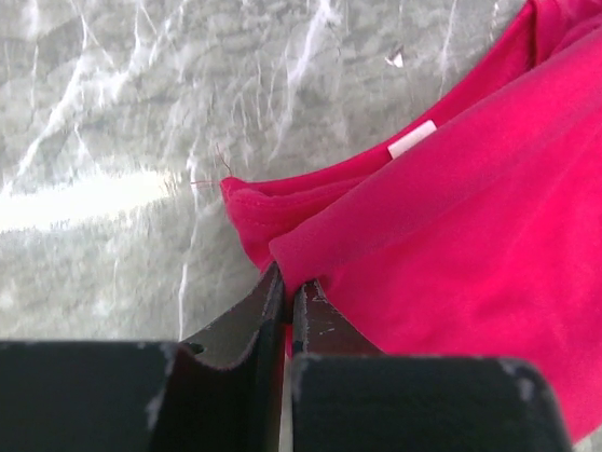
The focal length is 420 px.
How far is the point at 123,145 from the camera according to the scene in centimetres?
17.8

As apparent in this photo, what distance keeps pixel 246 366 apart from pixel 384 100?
0.171 meters

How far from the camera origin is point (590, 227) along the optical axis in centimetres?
21.0

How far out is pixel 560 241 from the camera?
0.680 ft

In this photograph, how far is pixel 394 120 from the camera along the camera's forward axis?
20.7 cm

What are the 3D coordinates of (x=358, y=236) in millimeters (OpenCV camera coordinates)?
(20, 4, 143)

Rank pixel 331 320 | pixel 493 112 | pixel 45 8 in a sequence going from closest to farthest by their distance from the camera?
1. pixel 331 320
2. pixel 493 112
3. pixel 45 8

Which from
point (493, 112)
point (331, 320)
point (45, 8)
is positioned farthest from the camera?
point (45, 8)

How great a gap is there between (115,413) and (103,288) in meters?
0.164

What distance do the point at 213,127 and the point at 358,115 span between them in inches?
2.72

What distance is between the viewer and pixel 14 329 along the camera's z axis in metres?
0.171

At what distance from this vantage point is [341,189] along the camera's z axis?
0.605ft

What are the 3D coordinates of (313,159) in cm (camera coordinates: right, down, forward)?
(0.6, -3.1, 19.8)

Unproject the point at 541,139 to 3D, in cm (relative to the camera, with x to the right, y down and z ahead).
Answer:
(8.5, -3.0, 14.6)

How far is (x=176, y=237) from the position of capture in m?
0.185

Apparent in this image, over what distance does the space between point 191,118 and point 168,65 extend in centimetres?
2.4

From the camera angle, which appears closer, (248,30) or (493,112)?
(493,112)

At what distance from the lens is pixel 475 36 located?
0.216 metres

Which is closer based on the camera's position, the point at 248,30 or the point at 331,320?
the point at 331,320

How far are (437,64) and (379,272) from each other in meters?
0.111

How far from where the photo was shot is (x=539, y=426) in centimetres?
3.0

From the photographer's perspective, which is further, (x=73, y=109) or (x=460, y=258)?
(x=460, y=258)

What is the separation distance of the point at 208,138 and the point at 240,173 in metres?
0.020
